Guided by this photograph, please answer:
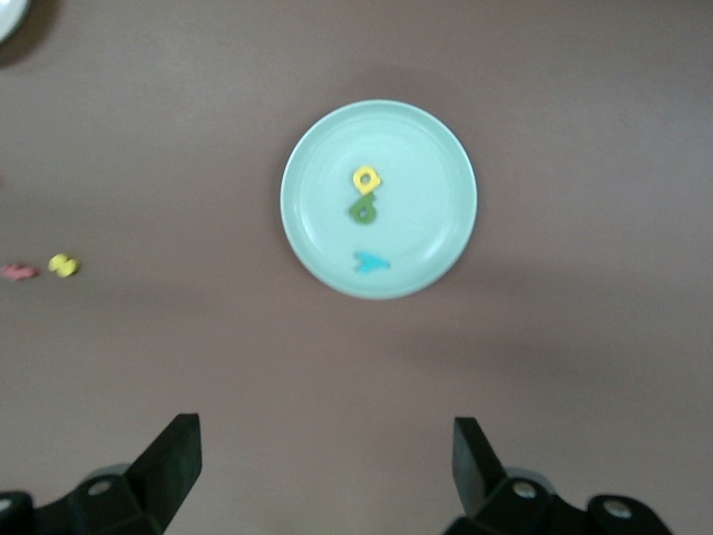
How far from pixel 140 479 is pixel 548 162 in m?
0.454

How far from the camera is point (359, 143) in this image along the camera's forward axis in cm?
43.7

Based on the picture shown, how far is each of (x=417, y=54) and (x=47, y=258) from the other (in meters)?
0.462

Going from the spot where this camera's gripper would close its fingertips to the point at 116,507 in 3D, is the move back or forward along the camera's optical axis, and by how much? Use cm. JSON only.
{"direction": "back", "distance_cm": 6.5}

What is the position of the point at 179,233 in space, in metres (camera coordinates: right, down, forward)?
(-0.198, -0.040, 0.475)

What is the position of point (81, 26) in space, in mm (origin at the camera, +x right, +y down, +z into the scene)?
(-275, -241, 424)

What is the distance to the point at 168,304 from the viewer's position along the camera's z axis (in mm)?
496

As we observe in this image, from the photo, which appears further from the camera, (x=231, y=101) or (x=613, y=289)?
(x=613, y=289)

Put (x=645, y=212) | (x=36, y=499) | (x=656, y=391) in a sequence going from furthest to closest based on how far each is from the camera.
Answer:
(x=36, y=499) > (x=656, y=391) > (x=645, y=212)

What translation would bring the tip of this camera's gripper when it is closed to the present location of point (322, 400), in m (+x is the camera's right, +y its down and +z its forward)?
(-0.034, 0.100, 0.360)

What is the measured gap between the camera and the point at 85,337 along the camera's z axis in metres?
0.508

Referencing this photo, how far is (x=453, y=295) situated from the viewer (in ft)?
1.598

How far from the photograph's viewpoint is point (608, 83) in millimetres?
429

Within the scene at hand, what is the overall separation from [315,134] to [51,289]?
357 millimetres

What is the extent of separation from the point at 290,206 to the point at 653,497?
23.00 inches

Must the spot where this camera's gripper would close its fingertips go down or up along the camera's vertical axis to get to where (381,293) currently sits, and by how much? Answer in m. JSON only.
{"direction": "up", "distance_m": 0.033}

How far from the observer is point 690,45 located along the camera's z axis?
16.52 inches

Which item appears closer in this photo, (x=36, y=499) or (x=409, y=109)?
(x=409, y=109)

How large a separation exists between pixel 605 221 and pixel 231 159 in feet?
1.335

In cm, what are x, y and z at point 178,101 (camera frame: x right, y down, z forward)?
(-18.6, -17.2, 44.0)

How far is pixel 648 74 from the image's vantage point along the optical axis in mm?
426

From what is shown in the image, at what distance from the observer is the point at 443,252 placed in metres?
0.458

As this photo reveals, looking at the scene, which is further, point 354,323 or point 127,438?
point 127,438

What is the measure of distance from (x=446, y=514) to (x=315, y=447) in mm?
197

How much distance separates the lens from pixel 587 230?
466 millimetres

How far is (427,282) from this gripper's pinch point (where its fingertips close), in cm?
31.4

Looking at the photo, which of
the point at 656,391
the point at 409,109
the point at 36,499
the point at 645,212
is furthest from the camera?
the point at 36,499
